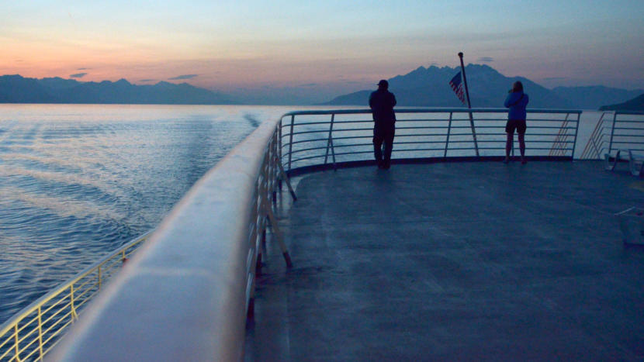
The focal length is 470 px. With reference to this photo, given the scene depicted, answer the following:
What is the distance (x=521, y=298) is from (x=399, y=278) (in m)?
0.73

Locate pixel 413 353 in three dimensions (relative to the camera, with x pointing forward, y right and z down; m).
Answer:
(2.13, 0.41, 0.78)

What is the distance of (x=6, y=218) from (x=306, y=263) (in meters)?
18.1

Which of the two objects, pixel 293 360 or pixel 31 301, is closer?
pixel 293 360

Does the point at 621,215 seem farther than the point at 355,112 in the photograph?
No

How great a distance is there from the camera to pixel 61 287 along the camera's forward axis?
2.77 metres

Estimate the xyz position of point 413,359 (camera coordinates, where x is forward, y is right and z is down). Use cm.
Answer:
(208, 40, 78)

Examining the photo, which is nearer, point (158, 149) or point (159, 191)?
point (159, 191)

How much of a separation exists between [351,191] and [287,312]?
12.4 ft

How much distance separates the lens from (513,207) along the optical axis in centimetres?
527

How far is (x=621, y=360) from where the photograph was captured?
2.12 meters

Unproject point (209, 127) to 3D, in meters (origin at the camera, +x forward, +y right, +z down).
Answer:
(74.94, -17.71, -8.46)

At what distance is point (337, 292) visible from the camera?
282 centimetres

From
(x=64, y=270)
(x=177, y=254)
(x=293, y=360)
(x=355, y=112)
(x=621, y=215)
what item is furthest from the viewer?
(x=64, y=270)

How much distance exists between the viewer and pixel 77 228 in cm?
1559

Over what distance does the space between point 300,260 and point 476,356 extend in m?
1.56

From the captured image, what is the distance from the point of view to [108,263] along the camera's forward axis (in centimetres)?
1238

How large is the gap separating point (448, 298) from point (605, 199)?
13.7 feet

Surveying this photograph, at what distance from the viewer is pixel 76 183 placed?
2472 centimetres

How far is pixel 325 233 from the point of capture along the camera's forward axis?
414 centimetres

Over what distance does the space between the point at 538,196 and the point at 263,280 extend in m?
4.27

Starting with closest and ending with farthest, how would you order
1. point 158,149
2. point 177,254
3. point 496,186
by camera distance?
point 177,254 → point 496,186 → point 158,149

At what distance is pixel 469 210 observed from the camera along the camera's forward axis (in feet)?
16.8
